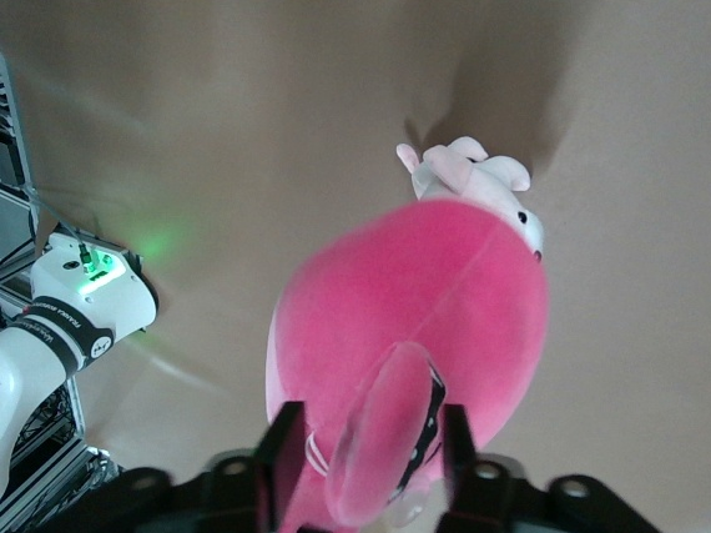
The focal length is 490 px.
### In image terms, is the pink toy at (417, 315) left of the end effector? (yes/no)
No.

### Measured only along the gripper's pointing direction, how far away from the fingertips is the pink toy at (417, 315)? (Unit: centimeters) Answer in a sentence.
The along-axis distance from the fingertips to the pink toy at (417, 315) works out to 1.5 cm.

